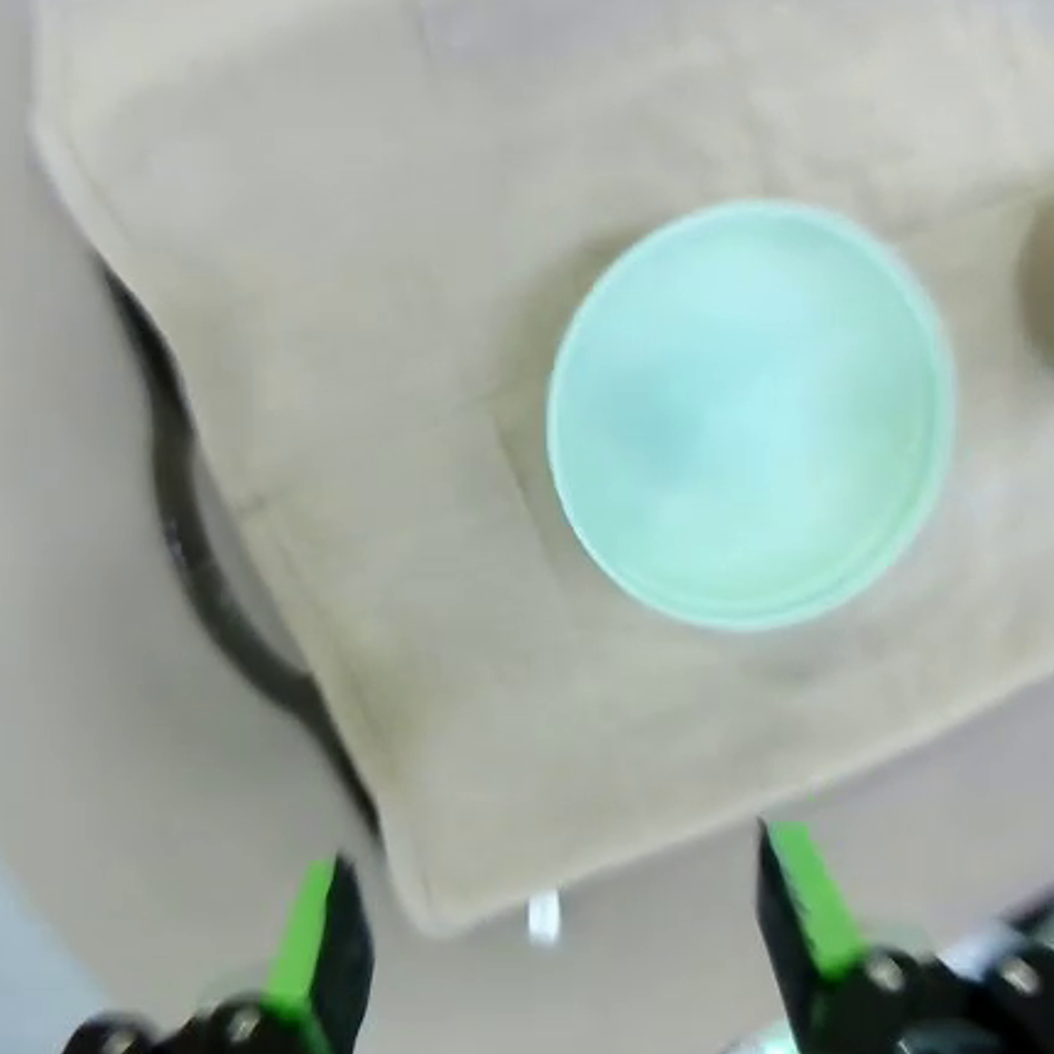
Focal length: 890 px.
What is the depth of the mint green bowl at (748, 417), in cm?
27.2
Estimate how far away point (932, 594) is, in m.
0.308
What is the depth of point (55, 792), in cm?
28.4
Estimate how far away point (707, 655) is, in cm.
30.5
